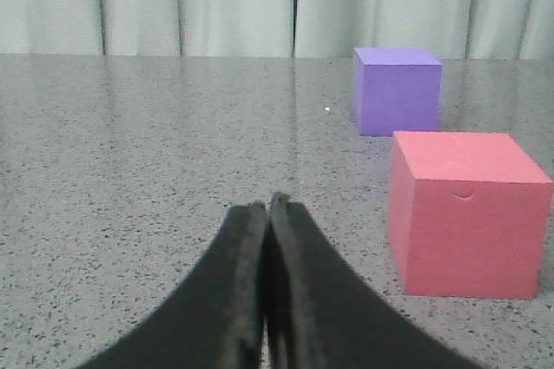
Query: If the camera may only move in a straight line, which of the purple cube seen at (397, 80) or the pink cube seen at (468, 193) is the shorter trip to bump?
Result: the pink cube
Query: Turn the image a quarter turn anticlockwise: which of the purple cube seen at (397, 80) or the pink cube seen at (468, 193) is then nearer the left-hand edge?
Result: the purple cube
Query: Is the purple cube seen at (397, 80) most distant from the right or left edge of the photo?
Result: left
